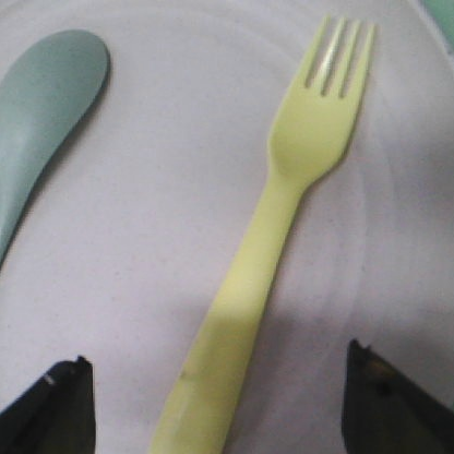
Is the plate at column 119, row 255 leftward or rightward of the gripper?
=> left
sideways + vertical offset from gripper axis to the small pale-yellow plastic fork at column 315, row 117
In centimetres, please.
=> 3.4 centimetres right; 4.9 centimetres up
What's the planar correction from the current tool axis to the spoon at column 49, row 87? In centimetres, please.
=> 5.7 centimetres left; 5.8 centimetres up
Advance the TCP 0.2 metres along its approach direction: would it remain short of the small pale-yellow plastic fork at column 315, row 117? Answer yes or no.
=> no
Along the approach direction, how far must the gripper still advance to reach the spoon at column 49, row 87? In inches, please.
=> 3.8 inches
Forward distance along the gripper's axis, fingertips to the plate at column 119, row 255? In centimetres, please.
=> 7.9 centimetres
